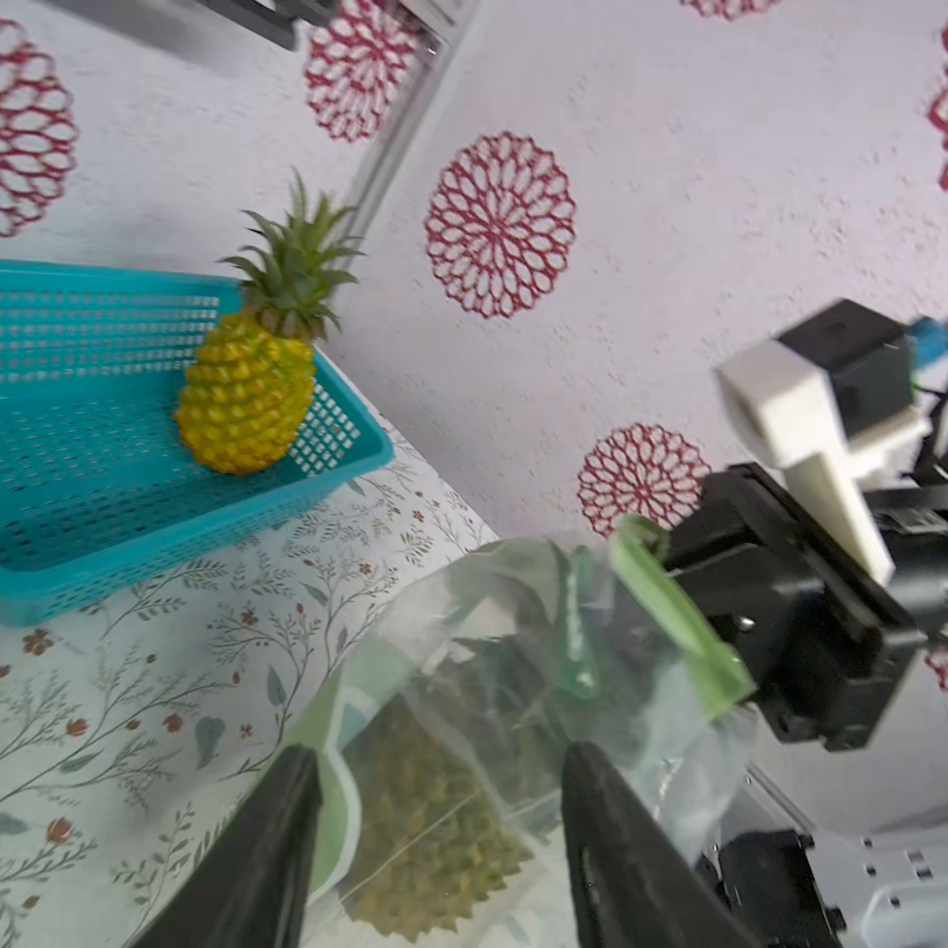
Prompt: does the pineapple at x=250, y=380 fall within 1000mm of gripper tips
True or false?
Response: True.

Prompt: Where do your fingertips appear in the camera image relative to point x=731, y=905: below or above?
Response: Above.

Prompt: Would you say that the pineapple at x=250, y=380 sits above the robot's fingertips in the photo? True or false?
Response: True.

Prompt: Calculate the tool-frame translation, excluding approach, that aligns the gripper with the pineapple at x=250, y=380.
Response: Left: 177mm, down: 56mm.

